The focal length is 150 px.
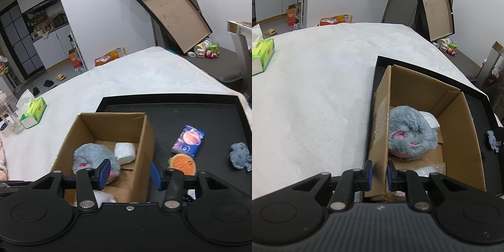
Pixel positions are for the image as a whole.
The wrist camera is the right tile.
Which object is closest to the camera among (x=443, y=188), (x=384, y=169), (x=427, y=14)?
(x=443, y=188)

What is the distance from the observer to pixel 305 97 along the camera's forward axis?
0.274 meters

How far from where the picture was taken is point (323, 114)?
0.853 ft

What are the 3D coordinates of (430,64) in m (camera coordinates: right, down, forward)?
(0.191, -0.226, 0.472)

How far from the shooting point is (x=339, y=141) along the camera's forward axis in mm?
238

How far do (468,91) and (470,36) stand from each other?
2.360 feet

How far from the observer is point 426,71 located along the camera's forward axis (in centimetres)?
37.1

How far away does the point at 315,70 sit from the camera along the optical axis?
32.7 centimetres

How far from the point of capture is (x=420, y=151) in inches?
7.75

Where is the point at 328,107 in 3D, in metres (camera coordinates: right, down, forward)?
(-0.097, -0.038, 0.272)

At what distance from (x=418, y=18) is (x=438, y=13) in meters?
0.180

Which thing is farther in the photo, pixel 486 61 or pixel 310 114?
pixel 486 61

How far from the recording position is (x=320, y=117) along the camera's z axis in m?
0.254

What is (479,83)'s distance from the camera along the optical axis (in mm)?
607

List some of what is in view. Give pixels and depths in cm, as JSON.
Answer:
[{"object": "cardboard box", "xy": [459, 135], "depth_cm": 23.0}, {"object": "black tray", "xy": [496, 155], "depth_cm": 32.3}, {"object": "grey plush", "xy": [411, 133], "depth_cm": 20.7}]

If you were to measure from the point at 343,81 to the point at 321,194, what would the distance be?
0.294 meters

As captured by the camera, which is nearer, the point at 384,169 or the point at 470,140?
the point at 384,169

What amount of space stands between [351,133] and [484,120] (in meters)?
0.424
